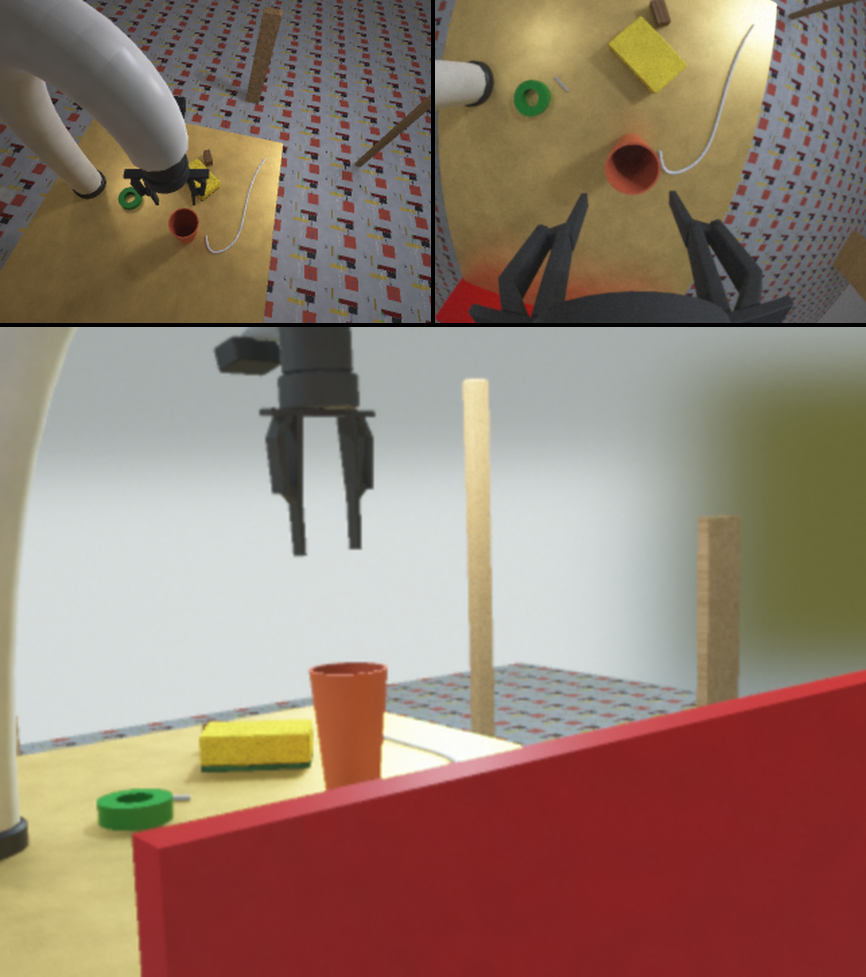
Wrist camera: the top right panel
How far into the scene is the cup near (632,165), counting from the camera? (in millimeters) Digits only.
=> 371
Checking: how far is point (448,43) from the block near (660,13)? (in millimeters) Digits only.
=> 423
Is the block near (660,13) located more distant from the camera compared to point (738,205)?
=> No
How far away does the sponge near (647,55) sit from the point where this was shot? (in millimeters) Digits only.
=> 314
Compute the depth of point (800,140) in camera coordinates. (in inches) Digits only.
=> 58.9
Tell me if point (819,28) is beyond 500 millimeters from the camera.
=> Yes
